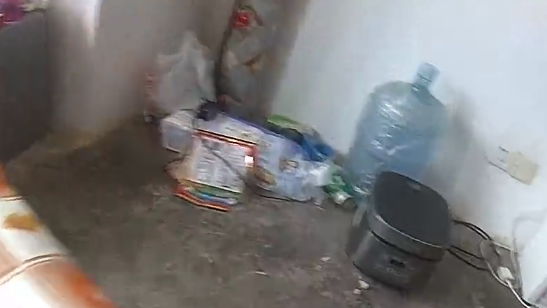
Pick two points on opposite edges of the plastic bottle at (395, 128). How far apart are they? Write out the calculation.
True span ~ 25.3 cm
Opposite edges: (361, 114), (436, 146)
Span in pixels = sqrt((436 - 361)**2 + (146 - 114)**2) = 82 px
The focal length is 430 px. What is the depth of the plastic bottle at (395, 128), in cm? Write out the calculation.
Distance = focal length * true span / span in pixels = 430 * 25.3 / 82 = 132.7 cm
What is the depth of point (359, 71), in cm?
141.7
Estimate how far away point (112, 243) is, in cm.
100.3
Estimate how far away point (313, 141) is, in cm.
154.4
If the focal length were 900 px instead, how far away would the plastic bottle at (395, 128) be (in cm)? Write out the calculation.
Distance = focal length * true span / span in pixels = 900 * 25.3 / 82 = 277.7 cm
